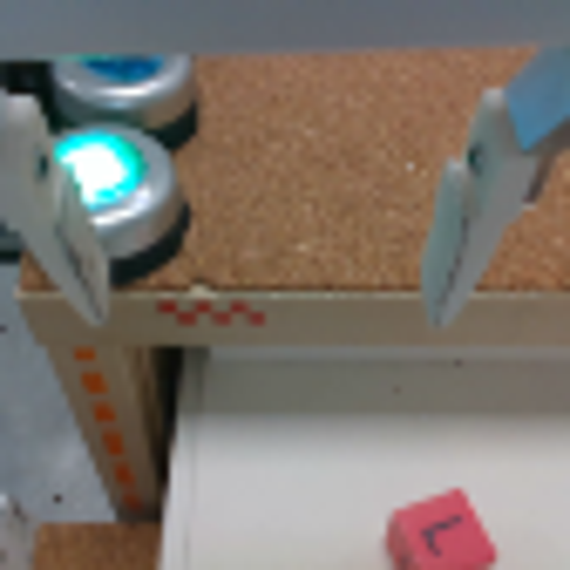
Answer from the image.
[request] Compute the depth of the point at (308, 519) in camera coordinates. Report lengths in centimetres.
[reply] The depth at the point at (308, 519) is 37.4cm.
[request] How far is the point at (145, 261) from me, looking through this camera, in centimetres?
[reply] The distance between the lens and the point at (145, 261) is 30.7cm.
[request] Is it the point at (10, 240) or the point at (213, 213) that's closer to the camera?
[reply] Between the point at (213, 213) and the point at (10, 240), the nearer to the camera turns out to be the point at (213, 213).
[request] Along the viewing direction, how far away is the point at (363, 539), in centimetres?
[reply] In camera coordinates, the point at (363, 539) has a depth of 36.8cm.
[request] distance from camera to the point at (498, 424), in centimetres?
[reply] Relative to the camera, the point at (498, 424) sits at a depth of 40.8cm.
